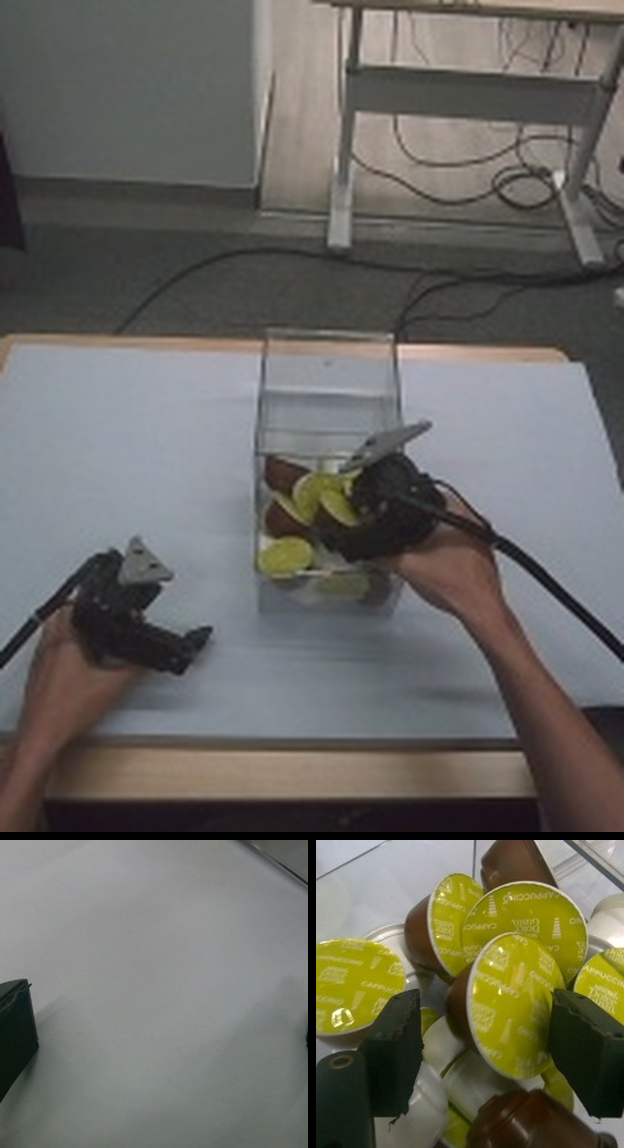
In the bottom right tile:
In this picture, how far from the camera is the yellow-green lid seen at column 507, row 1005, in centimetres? 8.9 centimetres
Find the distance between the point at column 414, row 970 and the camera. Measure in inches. 5.8 inches
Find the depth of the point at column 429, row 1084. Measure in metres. 0.101 metres
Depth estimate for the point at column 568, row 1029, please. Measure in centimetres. 8.0 centimetres
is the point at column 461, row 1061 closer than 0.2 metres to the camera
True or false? True
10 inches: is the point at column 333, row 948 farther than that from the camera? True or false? False
